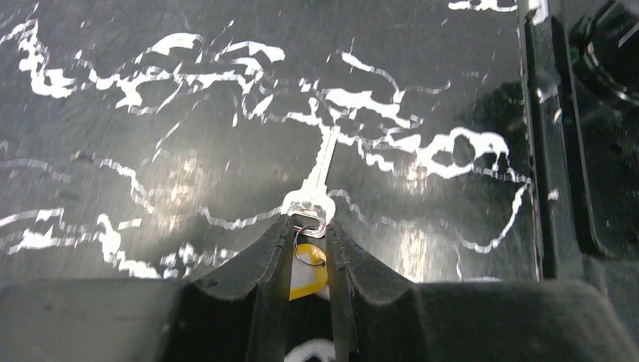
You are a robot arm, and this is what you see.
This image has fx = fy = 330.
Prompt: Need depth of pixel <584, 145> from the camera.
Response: 0.152 m

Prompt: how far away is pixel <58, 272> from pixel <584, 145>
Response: 0.259 m

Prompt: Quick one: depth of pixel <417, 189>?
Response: 0.156 m

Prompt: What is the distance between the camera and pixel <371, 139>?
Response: 0.164 m

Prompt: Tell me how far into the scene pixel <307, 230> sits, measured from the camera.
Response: 0.154 m

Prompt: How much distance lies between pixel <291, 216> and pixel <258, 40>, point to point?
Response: 0.105 m

